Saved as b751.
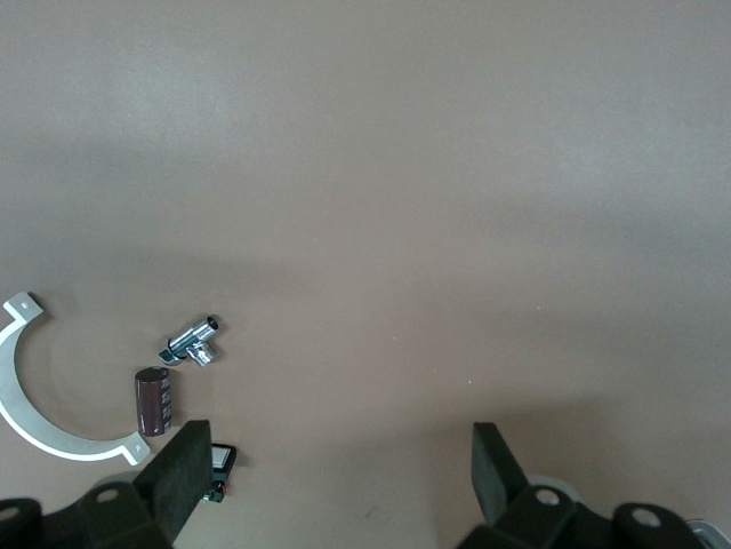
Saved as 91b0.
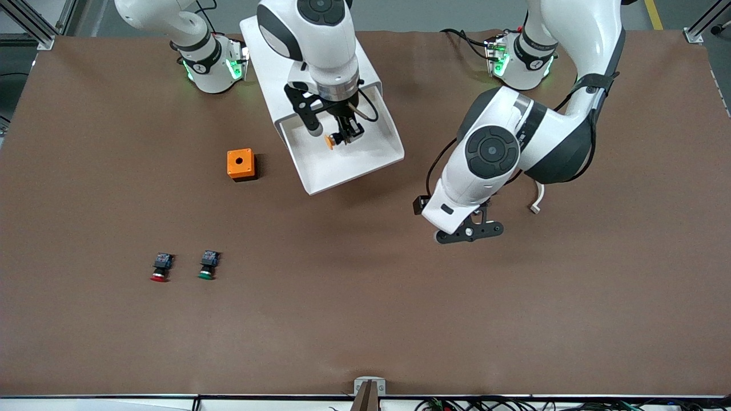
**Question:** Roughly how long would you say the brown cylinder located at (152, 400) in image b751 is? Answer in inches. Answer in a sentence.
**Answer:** In real life, the brown cylinder located at (152, 400) in image b751 is about 2.6 inches long.

